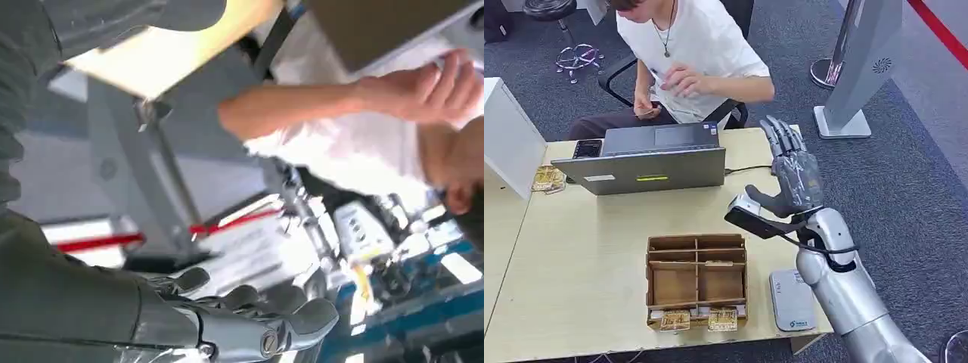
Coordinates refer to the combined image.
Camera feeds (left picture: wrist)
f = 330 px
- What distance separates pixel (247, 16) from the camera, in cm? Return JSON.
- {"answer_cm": 47.9}
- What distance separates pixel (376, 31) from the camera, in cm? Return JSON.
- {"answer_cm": 19.0}
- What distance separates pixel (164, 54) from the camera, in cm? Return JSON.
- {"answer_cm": 46.8}
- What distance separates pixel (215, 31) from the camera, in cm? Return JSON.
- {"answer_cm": 47.7}
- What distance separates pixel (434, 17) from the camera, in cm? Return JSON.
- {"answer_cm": 17.3}
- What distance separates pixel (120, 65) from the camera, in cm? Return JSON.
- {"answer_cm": 44.2}
